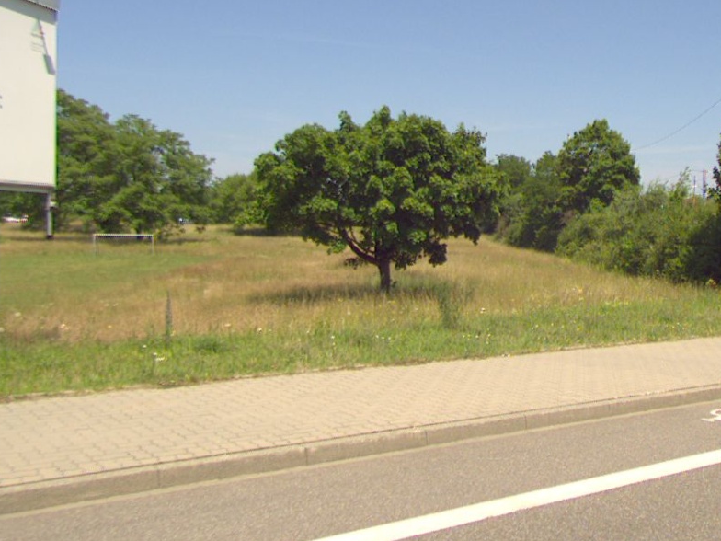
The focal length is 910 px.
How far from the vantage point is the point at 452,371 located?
9282 millimetres

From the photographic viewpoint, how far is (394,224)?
99.5ft

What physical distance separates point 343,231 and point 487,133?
6.31 meters

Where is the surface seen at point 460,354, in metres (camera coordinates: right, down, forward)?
(1.14, 0.91, 10.18)

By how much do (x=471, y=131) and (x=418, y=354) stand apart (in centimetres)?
2401

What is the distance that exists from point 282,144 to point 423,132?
4.73 m

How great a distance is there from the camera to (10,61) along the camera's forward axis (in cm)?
1974

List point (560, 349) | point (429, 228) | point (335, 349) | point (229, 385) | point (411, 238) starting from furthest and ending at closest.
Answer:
point (429, 228) > point (411, 238) > point (560, 349) > point (335, 349) > point (229, 385)

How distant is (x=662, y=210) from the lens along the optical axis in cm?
5109

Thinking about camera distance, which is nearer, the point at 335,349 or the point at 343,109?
the point at 335,349

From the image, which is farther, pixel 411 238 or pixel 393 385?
pixel 411 238

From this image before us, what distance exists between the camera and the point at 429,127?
101 ft

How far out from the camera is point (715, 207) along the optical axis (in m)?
45.5

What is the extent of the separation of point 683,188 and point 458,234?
32.3m

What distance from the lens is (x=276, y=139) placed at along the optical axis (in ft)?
97.7

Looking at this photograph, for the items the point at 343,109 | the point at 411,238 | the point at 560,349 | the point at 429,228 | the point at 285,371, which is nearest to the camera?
the point at 285,371

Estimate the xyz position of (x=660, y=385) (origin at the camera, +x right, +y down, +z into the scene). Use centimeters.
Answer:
(294, 109, 862)

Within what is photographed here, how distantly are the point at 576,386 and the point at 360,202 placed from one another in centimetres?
2295

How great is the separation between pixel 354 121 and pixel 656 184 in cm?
2822

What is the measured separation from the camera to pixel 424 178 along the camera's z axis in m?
36.2

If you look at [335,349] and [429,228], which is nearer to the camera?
[335,349]

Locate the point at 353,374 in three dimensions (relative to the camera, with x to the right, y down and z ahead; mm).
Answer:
(-36, 971, 9019)

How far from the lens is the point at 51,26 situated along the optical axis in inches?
819
